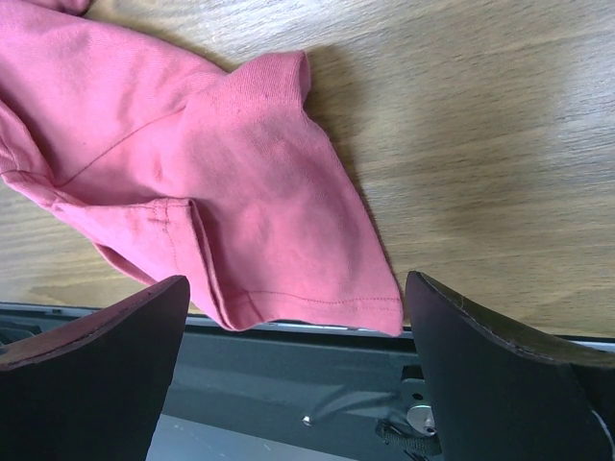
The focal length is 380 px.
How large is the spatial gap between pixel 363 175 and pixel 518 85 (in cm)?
6.7

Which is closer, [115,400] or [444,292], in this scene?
[115,400]

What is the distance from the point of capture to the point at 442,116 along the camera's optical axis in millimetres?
143

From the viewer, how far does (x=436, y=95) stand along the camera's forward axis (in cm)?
14.0

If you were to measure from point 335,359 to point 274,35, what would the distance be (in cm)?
18.6

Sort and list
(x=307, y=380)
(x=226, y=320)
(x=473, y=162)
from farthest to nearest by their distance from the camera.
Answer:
(x=307, y=380) > (x=226, y=320) > (x=473, y=162)

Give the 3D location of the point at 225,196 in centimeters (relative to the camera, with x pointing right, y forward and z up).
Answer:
(-4.1, 18.7, 1.8)

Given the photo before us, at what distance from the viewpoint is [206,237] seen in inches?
7.62

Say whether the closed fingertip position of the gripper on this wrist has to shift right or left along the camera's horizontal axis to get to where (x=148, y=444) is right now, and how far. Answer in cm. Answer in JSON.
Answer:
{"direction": "left", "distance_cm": 4.3}

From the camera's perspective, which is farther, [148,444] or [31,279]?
[31,279]

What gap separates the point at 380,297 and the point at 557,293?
79 millimetres

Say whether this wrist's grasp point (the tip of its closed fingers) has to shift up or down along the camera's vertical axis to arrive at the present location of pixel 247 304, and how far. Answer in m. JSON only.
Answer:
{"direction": "down", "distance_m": 0.023}

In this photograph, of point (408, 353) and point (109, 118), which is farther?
point (408, 353)

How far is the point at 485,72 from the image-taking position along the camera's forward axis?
0.427 feet

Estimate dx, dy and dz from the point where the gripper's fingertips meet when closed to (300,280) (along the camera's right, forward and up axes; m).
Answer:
(0.000, 0.060, -0.007)

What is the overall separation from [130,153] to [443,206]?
0.524 ft

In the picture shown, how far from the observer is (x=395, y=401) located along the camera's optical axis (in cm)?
24.1

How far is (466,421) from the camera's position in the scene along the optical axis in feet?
0.306

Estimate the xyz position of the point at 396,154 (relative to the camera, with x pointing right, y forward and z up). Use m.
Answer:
(0.036, 0.158, 0.033)

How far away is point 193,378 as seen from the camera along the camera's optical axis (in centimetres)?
33.1

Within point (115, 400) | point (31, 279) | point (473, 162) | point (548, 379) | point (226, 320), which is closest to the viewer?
point (548, 379)

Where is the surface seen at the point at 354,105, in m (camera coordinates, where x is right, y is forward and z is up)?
(0.018, 0.154, 0.052)

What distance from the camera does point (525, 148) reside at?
13.8 centimetres

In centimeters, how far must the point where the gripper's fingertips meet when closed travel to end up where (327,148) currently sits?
5.6

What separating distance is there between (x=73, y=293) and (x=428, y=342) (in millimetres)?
338

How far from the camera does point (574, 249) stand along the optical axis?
0.150m

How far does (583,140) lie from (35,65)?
240 millimetres
